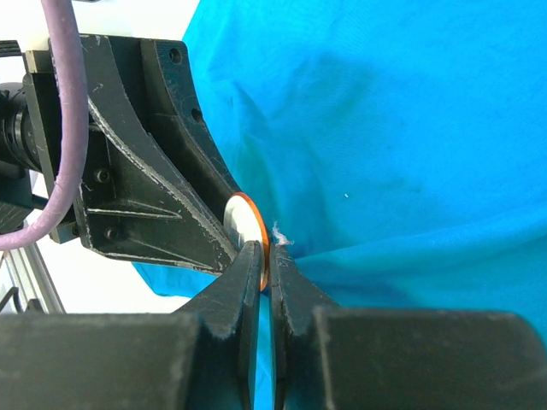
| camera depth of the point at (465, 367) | 3.1 centimetres |
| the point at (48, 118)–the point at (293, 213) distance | 16.2 centimetres |
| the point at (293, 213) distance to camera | 27.0 centimetres |
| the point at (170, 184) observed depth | 15.8 centimetres |
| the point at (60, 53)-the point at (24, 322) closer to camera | the point at (24, 322) |
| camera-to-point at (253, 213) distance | 15.4 centimetres |
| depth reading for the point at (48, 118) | 16.8 centimetres |
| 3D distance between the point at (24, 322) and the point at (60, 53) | 11.9 centimetres |
